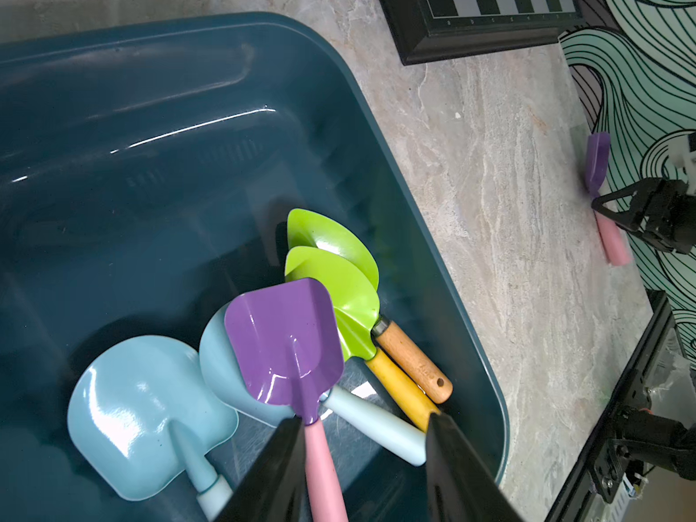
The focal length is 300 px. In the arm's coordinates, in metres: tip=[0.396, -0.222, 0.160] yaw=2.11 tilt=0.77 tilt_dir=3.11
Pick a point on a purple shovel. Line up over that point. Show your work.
Purple shovel: at (278, 320)
Going straight down, the gripper lands at: (281, 364)
Error right in the picture ≈ -0.006 m
Error up in the picture ≈ 0.028 m
Picture right, in the arm's axes = (cos(yaw), sin(yaw)) = (cos(2.11), sin(2.11)) = (-0.513, 0.858)
Picture up, in the arm's axes = (-sin(yaw), cos(yaw)) = (-0.858, -0.513)
Move = error right · picture right + error up · picture up = -0.006 · (-0.513, 0.858) + 0.028 · (-0.858, -0.513) = (-0.021, -0.020) m
Goal = tip + move = (0.396, -0.222) + (-0.021, -0.020) = (0.375, -0.242) m
Length of the move = √((-0.021)² + (-0.020)²) = 0.029 m
Lined up before moving (within 0.02 m)? 0.029 ≥ 0.02, so no
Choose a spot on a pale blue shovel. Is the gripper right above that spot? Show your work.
Pale blue shovel: at (148, 418)
Going straight down, the gripper lands at: (281, 364)
Error right in the picture ≈ -0.076 m
Error up in the picture ≈ -0.027 m
Picture right, in the arm's axes = (cos(yaw), sin(yaw)) = (cos(2.11), sin(2.11)) = (-0.513, 0.858)
Picture up, in the arm's axes = (-sin(yaw), cos(yaw)) = (-0.858, -0.513)
Move = error right · picture right + error up · picture up = -0.076 · (-0.513, 0.858) + (-0.027) · (-0.858, -0.513) = (0.062, -0.051) m
Goal = tip + move = (0.396, -0.222) + (0.062, -0.051) = (0.458, -0.273) m
Length of the move = √(0.062² + (-0.051)²) = 0.080 m
Lined up (within 0.02 m)? 0.080 ≥ 0.02, so no
